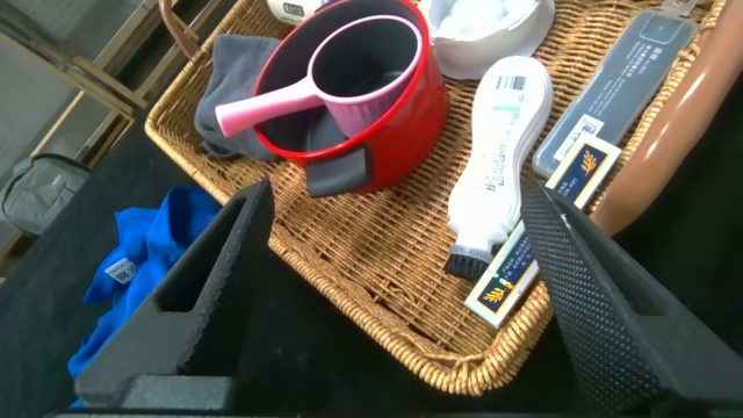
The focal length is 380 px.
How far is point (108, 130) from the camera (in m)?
1.866
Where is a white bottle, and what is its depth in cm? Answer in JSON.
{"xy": [512, 103], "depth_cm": 23.1}
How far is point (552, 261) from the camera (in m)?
0.105
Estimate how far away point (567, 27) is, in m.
0.280
